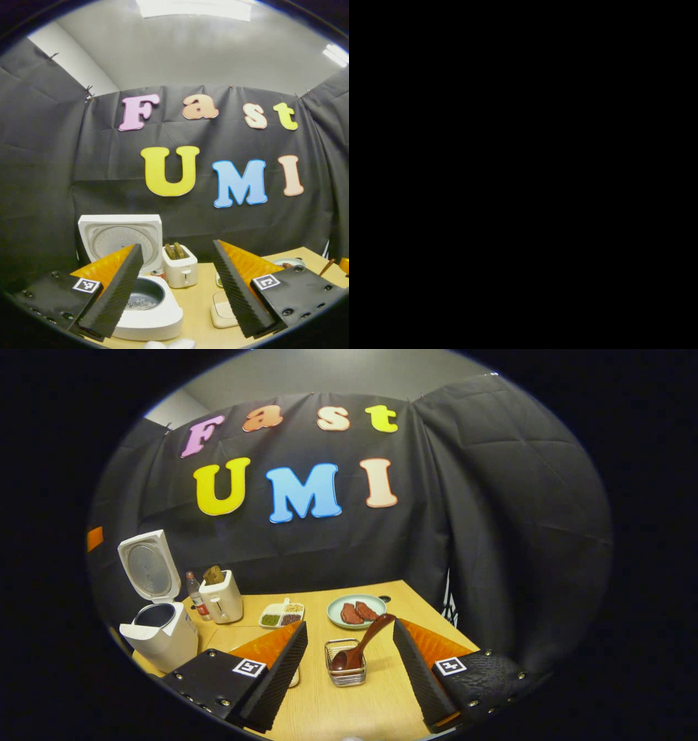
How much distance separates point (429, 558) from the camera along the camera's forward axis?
0.843 metres

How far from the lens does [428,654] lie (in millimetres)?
81

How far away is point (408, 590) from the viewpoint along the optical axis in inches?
27.47

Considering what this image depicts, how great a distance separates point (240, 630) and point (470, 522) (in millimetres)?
1037

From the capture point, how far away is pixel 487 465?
505 millimetres

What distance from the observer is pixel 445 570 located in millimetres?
826

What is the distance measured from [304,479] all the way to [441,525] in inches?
27.99

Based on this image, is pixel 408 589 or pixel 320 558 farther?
pixel 320 558

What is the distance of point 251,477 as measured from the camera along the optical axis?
697mm

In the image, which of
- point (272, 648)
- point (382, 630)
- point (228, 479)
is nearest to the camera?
point (272, 648)

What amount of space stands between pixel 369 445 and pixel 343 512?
1.483 feet

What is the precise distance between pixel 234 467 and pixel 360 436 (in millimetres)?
674

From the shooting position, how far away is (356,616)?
523mm

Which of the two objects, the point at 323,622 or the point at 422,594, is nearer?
the point at 323,622

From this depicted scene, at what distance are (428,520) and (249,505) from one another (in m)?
0.887

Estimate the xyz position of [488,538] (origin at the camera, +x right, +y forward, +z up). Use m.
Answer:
(0.591, 0.586, 0.038)

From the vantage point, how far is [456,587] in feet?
2.476

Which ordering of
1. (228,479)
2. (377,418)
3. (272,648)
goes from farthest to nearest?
(377,418), (228,479), (272,648)

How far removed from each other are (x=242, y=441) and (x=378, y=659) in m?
1.149

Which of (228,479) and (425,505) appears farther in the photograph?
(425,505)

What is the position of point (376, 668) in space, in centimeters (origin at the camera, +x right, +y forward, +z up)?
(6.4, 31.2, -32.0)

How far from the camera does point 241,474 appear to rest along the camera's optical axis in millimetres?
674

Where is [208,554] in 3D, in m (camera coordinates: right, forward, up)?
(-0.709, 0.691, -0.043)
